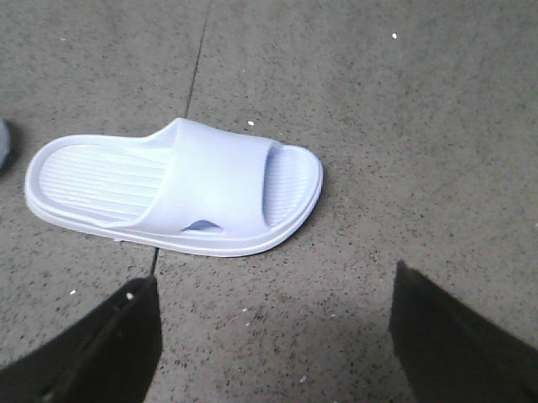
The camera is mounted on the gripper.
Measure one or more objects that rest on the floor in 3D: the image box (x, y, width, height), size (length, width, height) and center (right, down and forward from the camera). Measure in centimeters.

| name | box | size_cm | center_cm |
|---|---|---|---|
| white slide sandal | [25, 118, 298, 139] | [23.3, 9.5, 5.9] | [-7.7, -1.3, 33.3] |

